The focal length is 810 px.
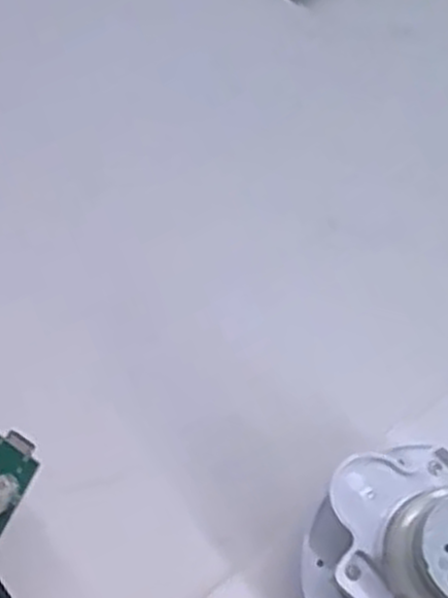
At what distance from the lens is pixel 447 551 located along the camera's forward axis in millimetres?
177

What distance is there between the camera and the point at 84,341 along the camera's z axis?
2.129ft

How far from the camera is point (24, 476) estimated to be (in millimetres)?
218

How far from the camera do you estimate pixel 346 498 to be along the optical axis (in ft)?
0.674

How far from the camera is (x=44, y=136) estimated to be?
63.9 cm

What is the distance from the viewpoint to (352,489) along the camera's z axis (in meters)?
0.206

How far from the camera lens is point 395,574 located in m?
0.197

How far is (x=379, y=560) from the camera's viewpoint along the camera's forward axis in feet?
0.653
